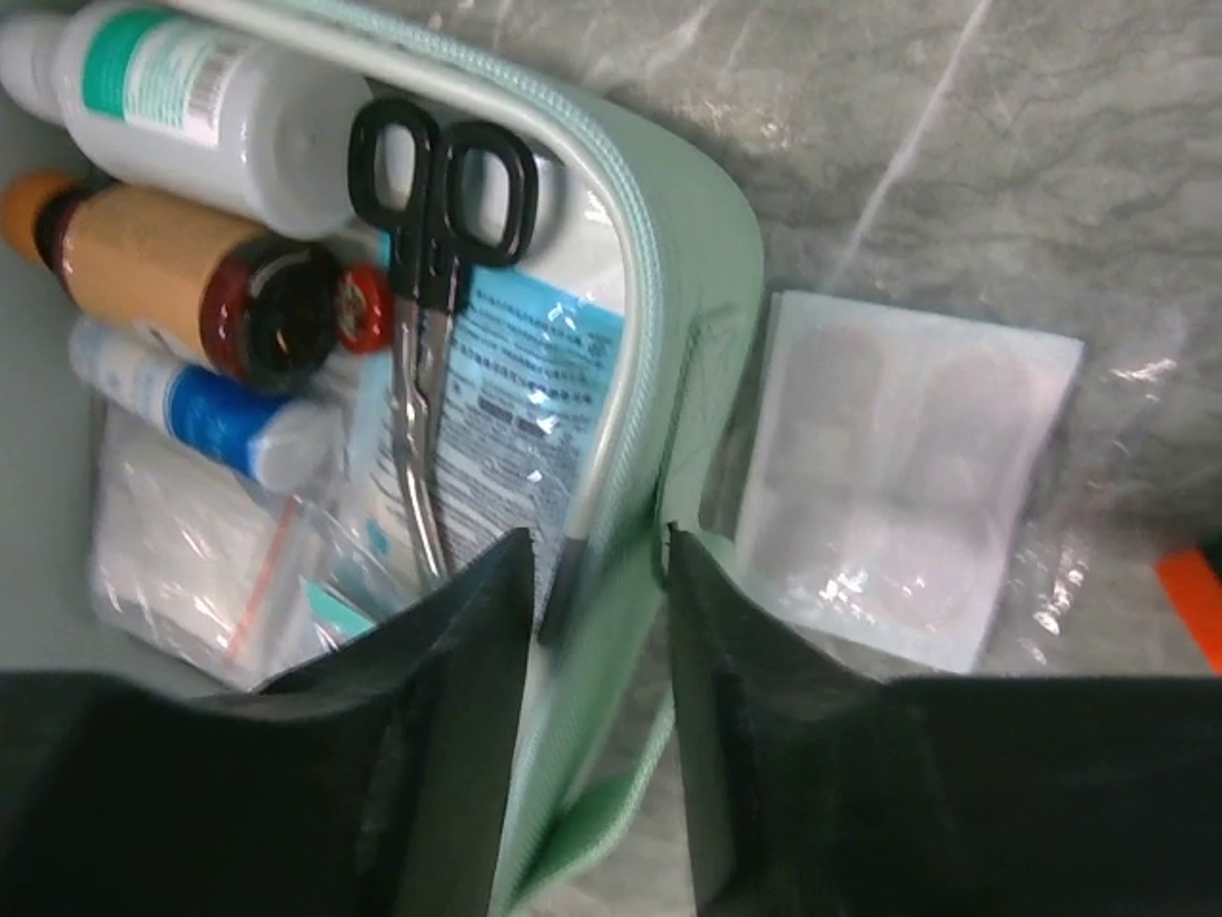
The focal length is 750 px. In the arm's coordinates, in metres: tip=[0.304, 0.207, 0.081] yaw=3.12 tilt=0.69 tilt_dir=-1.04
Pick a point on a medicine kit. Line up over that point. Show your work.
Medicine kit: at (388, 325)
Going straight down, the gripper lands at: (599, 547)
Gap right in the picture ~ -0.087 m
Gap up in the picture ~ 0.034 m
Picture right, in the arm's axes = (cos(yaw), sin(yaw)) = (cos(3.12), sin(3.12)) = (-1.000, 0.022)
Picture up, in the arm's axes = (-sin(yaw), cos(yaw)) = (-0.022, -1.000)
Move = gap right * picture right + gap up * picture up = -0.087 * (-1.000, 0.022) + 0.034 * (-0.022, -1.000) = (0.086, -0.036) m
New position = tip + move = (0.304, 0.207) + (0.086, -0.036) = (0.390, 0.171) m
Distance to move = sqrt(0.086**2 + (-0.036)**2) = 0.093 m
Lined up before moving (within 0.02 m)? 0.093 >= 0.02, so no
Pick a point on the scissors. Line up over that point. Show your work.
Scissors: at (434, 247)
Going straight down, the gripper lands at: (599, 547)
Gap right in the picture ~ -0.063 m
Gap up in the picture ~ 0.056 m
Picture right, in the arm's axes = (cos(yaw), sin(yaw)) = (cos(3.12), sin(3.12)) = (-1.000, 0.022)
Picture up, in the arm's axes = (-sin(yaw), cos(yaw)) = (-0.022, -1.000)
Move = gap right * picture right + gap up * picture up = -0.063 * (-1.000, 0.022) + 0.056 * (-0.022, -1.000) = (0.062, -0.057) m
New position = tip + move = (0.304, 0.207) + (0.062, -0.057) = (0.366, 0.150) m
Distance to move = sqrt(0.062**2 + (-0.057)**2) = 0.084 m
Lined up before moving (within 0.02 m)? 0.084 >= 0.02, so no
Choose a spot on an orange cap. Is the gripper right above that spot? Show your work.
Orange cap: at (31, 186)
Going straight down, the gripper lands at: (599, 547)
Gap right in the picture ~ -0.194 m
Gap up in the picture ~ 0.073 m
Picture right, in the arm's axes = (cos(yaw), sin(yaw)) = (cos(3.12), sin(3.12)) = (-1.000, 0.022)
Picture up, in the arm's axes = (-sin(yaw), cos(yaw)) = (-0.022, -1.000)
Move = gap right * picture right + gap up * picture up = -0.194 * (-1.000, 0.022) + 0.073 * (-0.022, -1.000) = (0.192, -0.077) m
New position = tip + move = (0.304, 0.207) + (0.192, -0.077) = (0.496, 0.130) m
Distance to move = sqrt(0.192**2 + (-0.077)**2) = 0.207 m
Lined up (within 0.02 m)? 0.207 >= 0.02, so no
